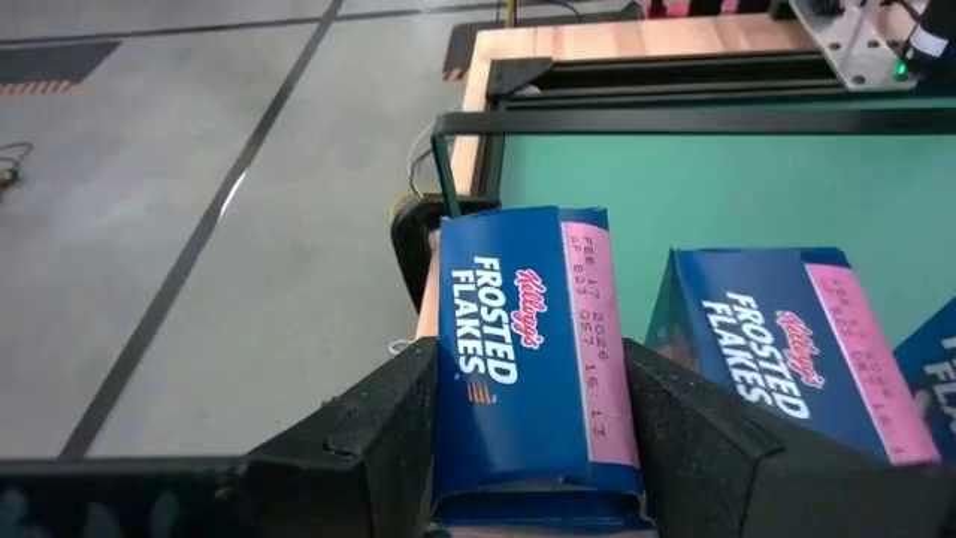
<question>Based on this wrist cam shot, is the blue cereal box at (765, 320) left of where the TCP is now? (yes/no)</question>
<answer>no</answer>
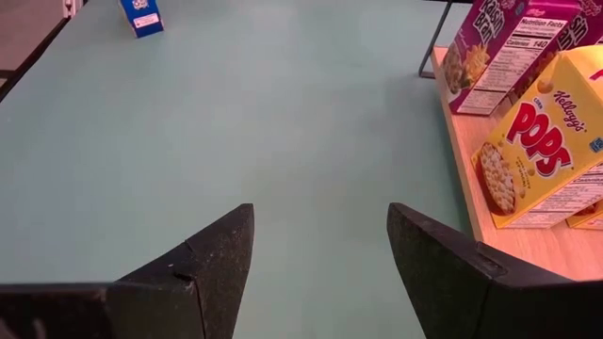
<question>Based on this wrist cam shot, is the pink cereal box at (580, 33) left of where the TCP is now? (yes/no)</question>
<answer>no</answer>
